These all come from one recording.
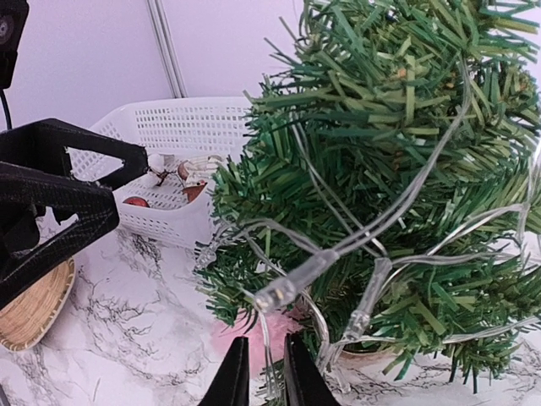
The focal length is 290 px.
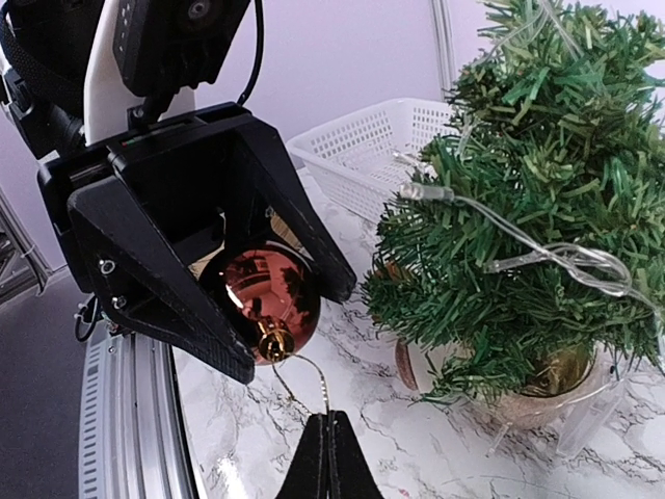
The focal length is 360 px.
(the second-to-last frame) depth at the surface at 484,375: 189 mm
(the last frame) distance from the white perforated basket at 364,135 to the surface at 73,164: 559 mm
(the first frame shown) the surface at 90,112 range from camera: 583 mm
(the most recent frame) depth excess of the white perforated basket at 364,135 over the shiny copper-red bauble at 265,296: 501 mm
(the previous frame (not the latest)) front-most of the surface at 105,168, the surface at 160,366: the surface at 160,366
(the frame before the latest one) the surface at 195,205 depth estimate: 275 mm
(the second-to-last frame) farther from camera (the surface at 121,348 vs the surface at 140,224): the surface at 140,224
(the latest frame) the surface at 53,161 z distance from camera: 105 mm
